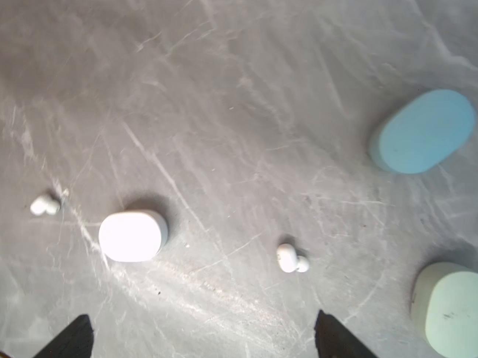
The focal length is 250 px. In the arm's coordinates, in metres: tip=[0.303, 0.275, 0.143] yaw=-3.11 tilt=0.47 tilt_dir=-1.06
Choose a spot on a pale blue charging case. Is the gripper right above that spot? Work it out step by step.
Pale blue charging case: pixel (418, 137)
Where the gripper would land: (239, 240)
Offset right in the picture ≈ 0.121 m
Offset up in the picture ≈ 0.079 m
Picture right, in the arm's axes = (cos(yaw), sin(yaw)) = (cos(-3.11), sin(-3.11)) = (-1.000, -0.032)
Picture up, in the arm's axes = (-sin(yaw), cos(yaw)) = (0.032, -1.000)
Move = offset right × picture right + offset up × picture up = 0.121 × (-1.000, -0.032) + 0.079 × (0.032, -1.000) = (-0.118, -0.083) m
Target = tip + move = (0.303, 0.275) + (-0.118, -0.083) = (0.185, 0.192) m
Length of the move = √((-0.118)² + (-0.083)²) = 0.144 m
Lined up (within 0.02 m)? 0.144 ≥ 0.02, so no
